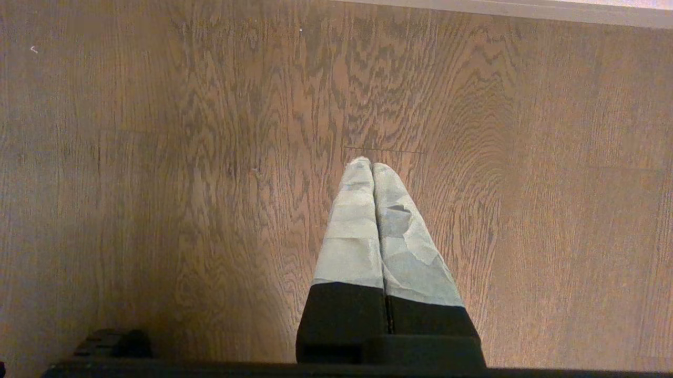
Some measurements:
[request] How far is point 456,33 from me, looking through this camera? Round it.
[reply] 0.51m
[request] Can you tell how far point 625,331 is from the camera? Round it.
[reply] 0.58m
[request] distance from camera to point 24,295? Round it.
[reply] 0.55m
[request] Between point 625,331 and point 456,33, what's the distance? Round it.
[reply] 0.58m
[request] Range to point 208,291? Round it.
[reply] 0.55m
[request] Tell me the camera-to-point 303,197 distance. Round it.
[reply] 0.54m
